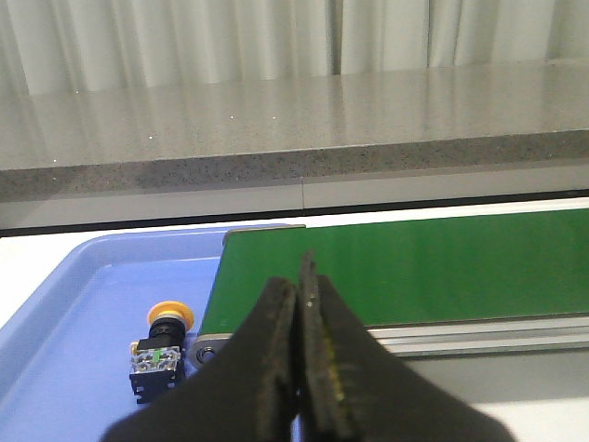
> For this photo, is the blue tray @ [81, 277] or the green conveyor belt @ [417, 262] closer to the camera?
green conveyor belt
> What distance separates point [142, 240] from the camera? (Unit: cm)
53
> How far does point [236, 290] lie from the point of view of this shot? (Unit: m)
0.36
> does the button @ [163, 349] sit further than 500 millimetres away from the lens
nope
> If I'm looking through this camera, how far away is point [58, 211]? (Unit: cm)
63
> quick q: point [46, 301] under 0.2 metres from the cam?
nope
